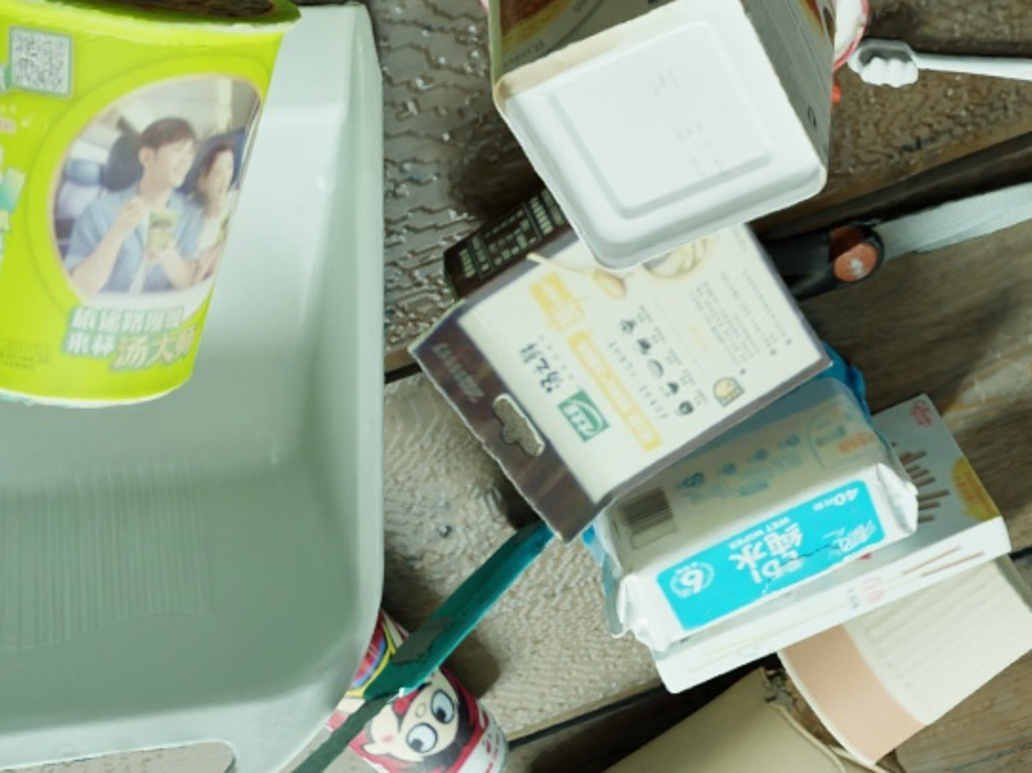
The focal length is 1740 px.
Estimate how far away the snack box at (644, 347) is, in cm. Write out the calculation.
Edge pixels: (464, 425), (751, 232)
True size: about 12.9 cm
Size in pixels = sqrt((751 - 464)^2 + (425 - 232)^2) = 346 px
Depth = focal length * true size / size in pixels = 1740 * 12.9 / 346 = 64.9 cm
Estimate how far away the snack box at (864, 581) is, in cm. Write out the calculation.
Edge pixels: (652, 655), (997, 506)
True size: about 16.2 cm
Size in pixels = sqrt((997 - 652)^2 + (655 - 506)^2) = 376 px
Depth = focal length * true size / size in pixels = 1740 * 16.2 / 376 = 75.0 cm
